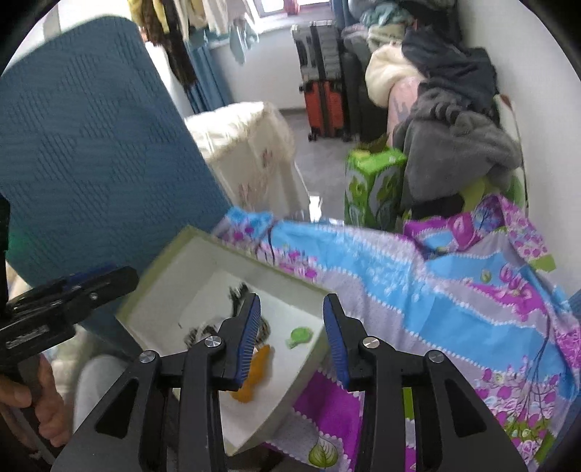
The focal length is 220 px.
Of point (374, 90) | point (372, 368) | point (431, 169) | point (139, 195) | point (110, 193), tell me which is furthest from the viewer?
point (374, 90)

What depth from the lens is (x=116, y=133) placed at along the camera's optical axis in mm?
208

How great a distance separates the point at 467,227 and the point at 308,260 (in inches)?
15.92

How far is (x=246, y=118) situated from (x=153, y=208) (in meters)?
0.378

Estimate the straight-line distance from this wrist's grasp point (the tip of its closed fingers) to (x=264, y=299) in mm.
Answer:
201

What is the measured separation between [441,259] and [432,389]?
46.1 cm

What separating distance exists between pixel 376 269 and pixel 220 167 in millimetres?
364

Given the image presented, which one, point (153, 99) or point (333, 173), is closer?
point (153, 99)

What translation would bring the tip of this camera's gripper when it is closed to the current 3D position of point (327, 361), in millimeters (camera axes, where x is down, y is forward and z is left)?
(107, 109, -46)

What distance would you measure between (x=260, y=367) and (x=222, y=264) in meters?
0.171

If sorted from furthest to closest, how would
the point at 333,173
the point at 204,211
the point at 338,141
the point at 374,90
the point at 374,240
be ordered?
the point at 338,141, the point at 333,173, the point at 374,90, the point at 204,211, the point at 374,240

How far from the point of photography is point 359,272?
0.304 m

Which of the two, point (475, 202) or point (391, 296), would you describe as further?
point (475, 202)

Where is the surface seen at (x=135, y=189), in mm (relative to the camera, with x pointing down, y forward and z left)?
(-75, 258, 218)

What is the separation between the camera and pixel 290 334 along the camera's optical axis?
280 mm

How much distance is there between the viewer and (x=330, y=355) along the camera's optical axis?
0.243 metres

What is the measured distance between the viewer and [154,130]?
25.8 centimetres

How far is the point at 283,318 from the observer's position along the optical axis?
0.296m

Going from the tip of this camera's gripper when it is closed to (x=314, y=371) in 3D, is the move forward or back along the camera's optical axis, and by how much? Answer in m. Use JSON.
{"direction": "forward", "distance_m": 0.097}

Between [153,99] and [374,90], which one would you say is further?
[374,90]

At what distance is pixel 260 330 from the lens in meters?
0.286

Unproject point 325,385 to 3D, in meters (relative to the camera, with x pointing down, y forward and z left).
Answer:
(0.165, 0.217, -0.043)

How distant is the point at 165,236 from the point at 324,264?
253 mm

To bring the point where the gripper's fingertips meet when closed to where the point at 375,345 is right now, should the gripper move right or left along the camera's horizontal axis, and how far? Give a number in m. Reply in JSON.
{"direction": "right", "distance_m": 0.030}

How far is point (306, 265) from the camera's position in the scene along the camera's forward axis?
0.347 metres

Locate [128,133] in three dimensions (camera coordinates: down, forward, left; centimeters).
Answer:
(-15.3, 22.4, 22.4)

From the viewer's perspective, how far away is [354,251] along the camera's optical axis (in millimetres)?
325
